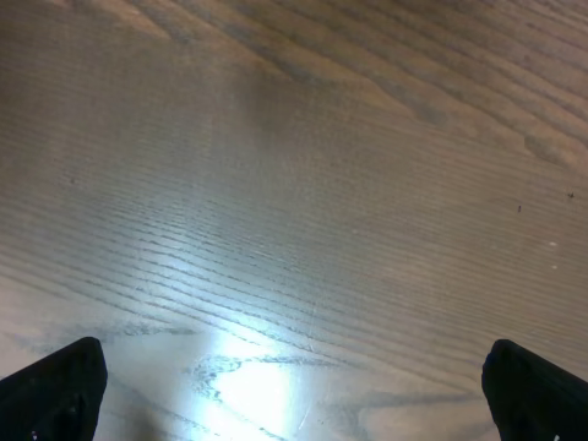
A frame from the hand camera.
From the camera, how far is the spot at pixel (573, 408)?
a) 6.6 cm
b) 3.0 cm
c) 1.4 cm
a
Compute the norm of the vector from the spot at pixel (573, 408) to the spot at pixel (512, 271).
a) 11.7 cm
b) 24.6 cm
b
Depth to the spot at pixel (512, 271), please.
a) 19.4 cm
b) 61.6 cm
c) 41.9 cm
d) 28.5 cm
d
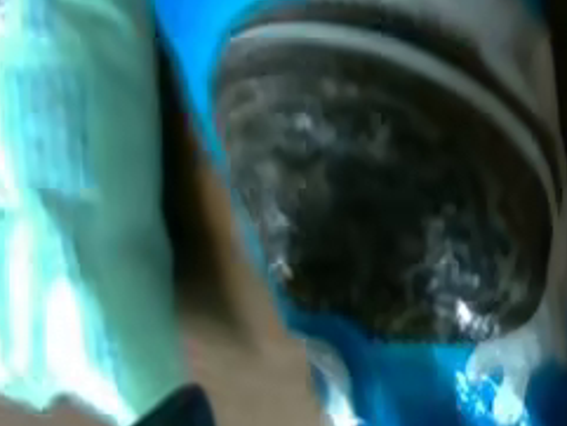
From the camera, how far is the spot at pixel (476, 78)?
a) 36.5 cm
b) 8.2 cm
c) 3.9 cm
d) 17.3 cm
b
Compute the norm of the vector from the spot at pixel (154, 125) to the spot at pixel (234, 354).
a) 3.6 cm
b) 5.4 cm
b
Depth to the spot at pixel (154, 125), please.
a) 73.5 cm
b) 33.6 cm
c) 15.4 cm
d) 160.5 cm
c
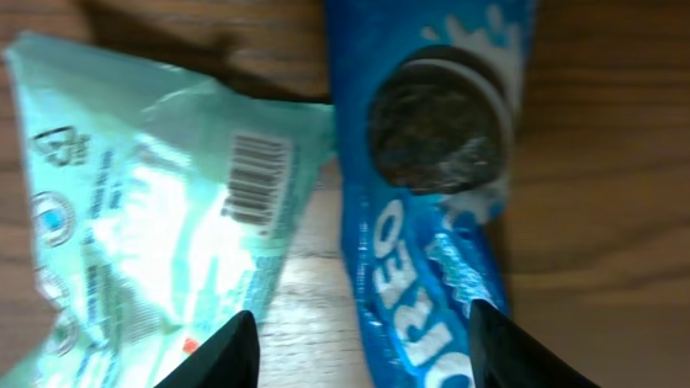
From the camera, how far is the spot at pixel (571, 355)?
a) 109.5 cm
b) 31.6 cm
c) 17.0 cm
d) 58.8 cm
c
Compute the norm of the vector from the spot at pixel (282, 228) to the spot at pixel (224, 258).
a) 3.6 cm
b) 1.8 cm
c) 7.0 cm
b
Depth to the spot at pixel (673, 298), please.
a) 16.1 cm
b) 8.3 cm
a
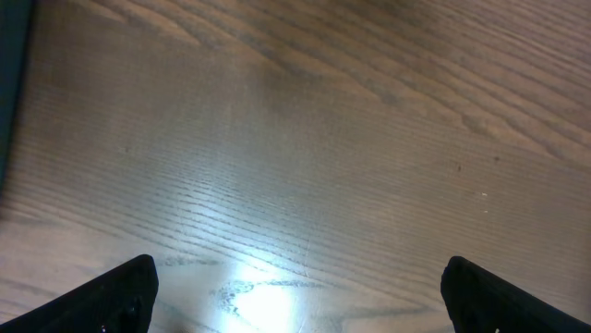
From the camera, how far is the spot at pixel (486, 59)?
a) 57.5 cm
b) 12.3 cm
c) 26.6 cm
c
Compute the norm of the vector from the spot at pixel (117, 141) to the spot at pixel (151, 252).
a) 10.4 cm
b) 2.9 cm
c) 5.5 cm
a
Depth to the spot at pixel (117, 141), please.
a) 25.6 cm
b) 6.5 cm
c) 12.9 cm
a
